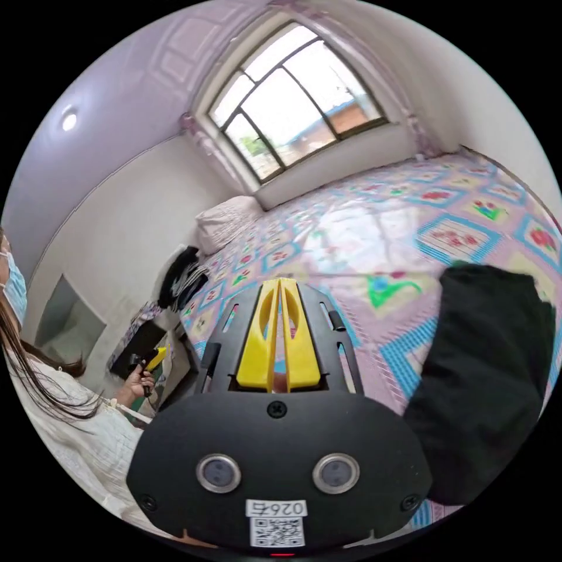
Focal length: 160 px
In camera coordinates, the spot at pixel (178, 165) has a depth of 2.35m.
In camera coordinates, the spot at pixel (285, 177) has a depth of 2.22m.
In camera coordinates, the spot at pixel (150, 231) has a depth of 2.38m.
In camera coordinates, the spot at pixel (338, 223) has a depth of 0.97m.
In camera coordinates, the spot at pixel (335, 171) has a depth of 1.77m.
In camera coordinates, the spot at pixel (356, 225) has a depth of 0.83m.
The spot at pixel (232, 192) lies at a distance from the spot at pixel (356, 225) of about 3.00m.
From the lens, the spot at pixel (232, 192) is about 2.98m away.
